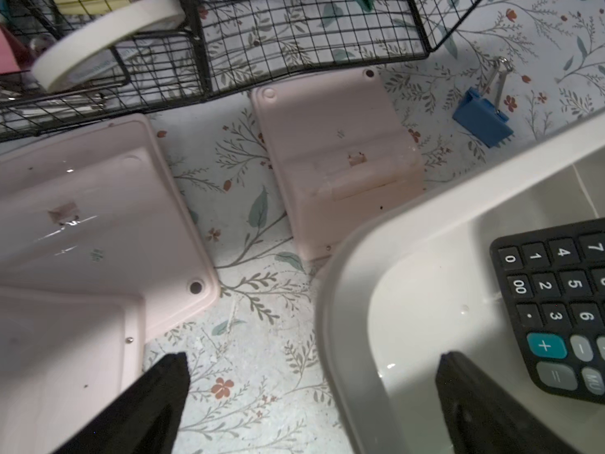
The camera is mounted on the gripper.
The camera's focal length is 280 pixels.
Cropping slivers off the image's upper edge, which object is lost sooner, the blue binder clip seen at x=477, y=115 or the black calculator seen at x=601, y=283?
the blue binder clip
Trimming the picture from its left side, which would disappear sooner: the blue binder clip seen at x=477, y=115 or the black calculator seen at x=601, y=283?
the blue binder clip
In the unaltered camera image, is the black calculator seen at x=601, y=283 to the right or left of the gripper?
right
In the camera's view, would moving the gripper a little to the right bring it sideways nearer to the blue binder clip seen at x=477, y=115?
yes
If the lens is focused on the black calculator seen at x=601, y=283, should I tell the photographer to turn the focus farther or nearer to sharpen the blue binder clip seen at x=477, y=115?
farther
